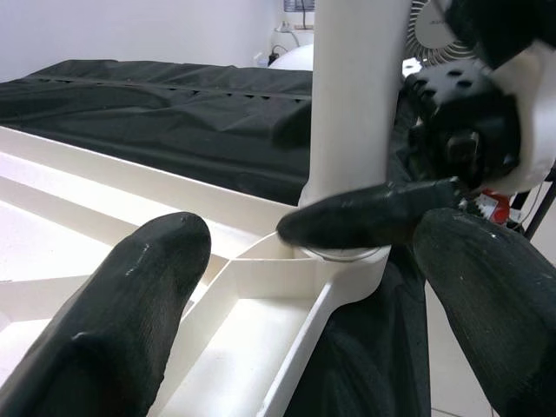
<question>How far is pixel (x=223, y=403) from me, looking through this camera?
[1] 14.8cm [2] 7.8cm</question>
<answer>1</answer>
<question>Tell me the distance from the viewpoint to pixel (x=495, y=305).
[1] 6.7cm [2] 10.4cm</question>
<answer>1</answer>
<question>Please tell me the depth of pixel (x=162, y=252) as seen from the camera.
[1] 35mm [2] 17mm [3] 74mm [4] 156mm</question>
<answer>3</answer>
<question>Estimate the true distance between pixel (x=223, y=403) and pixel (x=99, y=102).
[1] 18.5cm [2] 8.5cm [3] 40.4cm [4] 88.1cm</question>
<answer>3</answer>
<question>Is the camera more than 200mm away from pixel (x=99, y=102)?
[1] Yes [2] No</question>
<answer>1</answer>
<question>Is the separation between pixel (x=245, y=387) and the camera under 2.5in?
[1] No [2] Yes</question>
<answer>1</answer>
